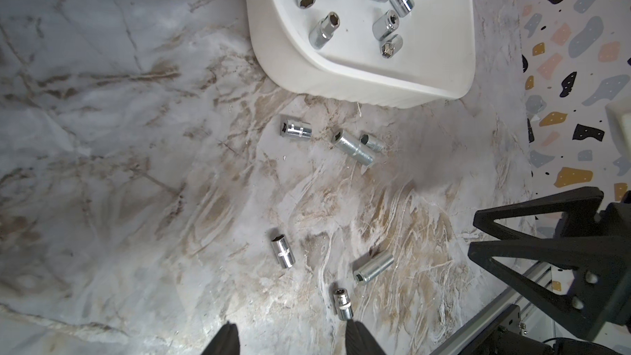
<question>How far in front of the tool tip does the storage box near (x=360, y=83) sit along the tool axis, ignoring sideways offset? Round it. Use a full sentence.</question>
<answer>Moving straight along its axis, the tool tip reaches the level of the storage box near (x=360, y=83) after 13 centimeters.</answer>
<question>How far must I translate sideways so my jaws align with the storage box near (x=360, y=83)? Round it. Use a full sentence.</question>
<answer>The side-to-side move that centers the gripper on the storage box near (x=360, y=83) is 5 centimeters to the right.</answer>
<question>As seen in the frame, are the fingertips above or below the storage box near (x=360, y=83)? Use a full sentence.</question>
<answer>The fingertips appear below the storage box near (x=360, y=83) in the frame.</answer>
